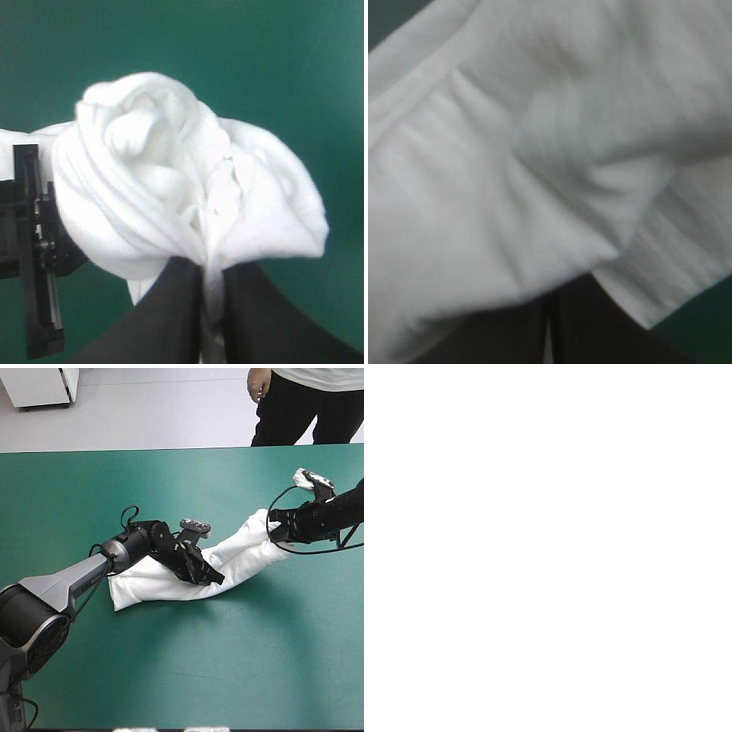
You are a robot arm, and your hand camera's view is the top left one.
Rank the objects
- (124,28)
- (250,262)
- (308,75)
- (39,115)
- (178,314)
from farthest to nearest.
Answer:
(39,115)
(124,28)
(308,75)
(250,262)
(178,314)

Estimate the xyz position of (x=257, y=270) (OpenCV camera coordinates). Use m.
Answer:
(0.019, 0.022, 0.095)

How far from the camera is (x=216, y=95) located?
0.252 m

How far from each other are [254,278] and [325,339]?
0.087 ft

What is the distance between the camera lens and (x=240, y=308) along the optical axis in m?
0.079

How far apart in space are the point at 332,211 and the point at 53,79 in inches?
10.90

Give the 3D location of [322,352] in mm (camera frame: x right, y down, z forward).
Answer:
(23, 28, 61)

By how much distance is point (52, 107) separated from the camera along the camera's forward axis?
1.192 ft

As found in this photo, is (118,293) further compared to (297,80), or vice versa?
(118,293)

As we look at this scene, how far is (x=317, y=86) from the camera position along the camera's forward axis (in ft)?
0.691

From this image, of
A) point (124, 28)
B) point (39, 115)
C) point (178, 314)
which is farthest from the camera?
point (39, 115)

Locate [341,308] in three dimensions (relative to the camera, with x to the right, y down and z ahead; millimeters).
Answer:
(92, 73, 217)

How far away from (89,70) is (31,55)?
8.8 centimetres

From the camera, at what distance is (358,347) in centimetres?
21.3

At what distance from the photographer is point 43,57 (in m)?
0.364

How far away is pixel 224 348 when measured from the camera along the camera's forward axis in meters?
0.100

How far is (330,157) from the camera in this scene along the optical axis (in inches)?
8.31

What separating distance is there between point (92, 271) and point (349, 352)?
0.308 m

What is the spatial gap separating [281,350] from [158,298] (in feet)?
0.099

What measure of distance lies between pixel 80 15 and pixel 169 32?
10.2cm

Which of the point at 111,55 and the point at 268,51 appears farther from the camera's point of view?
the point at 111,55

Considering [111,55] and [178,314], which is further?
[111,55]

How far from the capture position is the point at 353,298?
21.2 cm
